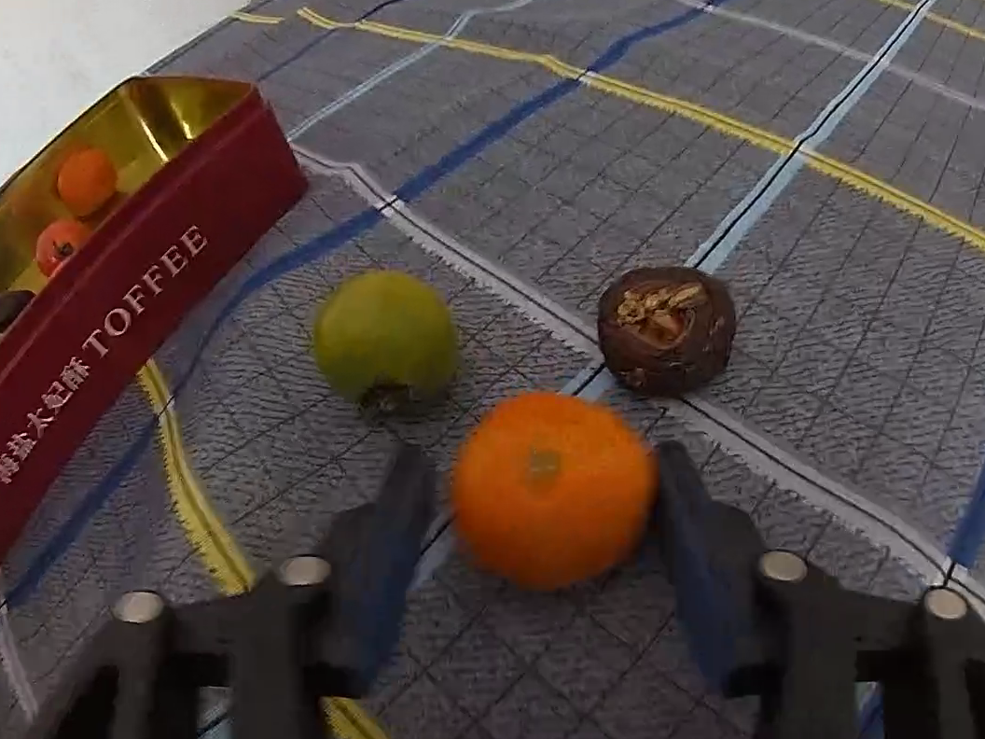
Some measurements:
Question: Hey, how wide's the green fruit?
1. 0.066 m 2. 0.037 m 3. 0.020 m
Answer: 2

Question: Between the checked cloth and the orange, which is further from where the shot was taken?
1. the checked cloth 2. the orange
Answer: 1

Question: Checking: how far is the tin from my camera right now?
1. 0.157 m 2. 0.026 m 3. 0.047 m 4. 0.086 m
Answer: 1

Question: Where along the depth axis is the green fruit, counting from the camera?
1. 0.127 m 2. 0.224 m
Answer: 1

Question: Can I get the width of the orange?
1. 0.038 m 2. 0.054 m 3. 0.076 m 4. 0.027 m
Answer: 1

